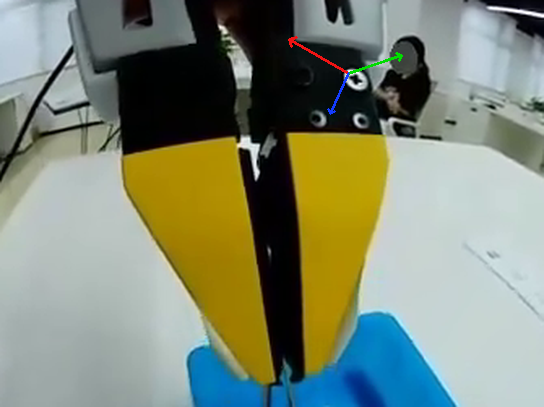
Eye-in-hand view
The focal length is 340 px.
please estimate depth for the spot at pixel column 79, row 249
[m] Seen from the camera, the spot at pixel column 79, row 249 lies at a depth of 0.326 metres.
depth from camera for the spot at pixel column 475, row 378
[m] Seen from the camera, the spot at pixel column 475, row 378 lies at a depth of 0.198 metres.
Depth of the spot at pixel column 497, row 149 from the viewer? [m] The camera sees the spot at pixel column 497, row 149 at a depth of 2.661 metres.
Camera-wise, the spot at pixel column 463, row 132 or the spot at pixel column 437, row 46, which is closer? Of the spot at pixel column 463, row 132 and the spot at pixel column 437, row 46, the shallower in depth is the spot at pixel column 463, row 132.
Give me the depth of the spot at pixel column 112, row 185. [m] By my estimate, the spot at pixel column 112, row 185 is 0.474 metres from the camera.
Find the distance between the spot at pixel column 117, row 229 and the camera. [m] Looking through the camera, the spot at pixel column 117, row 229 is about 0.364 metres away.
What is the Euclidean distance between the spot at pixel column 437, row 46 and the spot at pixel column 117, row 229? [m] Measured point to point, the spot at pixel column 437, row 46 and the spot at pixel column 117, row 229 are 4.528 metres apart.
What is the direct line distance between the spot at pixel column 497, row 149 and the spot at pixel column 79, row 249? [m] A string stretched from the spot at pixel column 497, row 149 to the spot at pixel column 79, row 249 would measure 3.303 metres.
